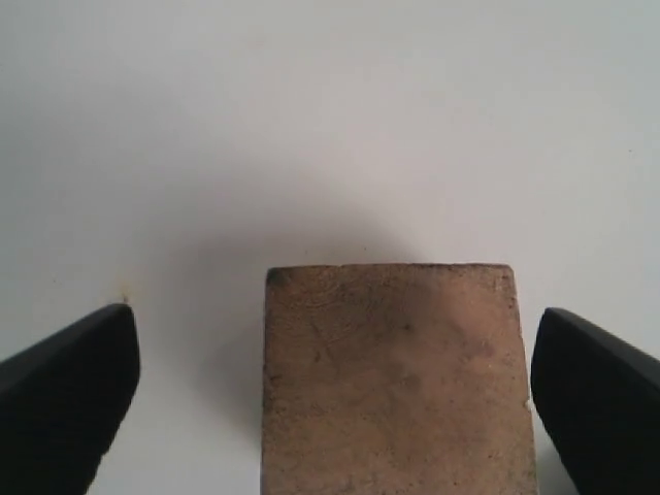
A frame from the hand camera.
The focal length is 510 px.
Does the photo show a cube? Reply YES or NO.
YES
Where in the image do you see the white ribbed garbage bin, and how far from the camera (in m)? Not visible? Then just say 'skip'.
skip
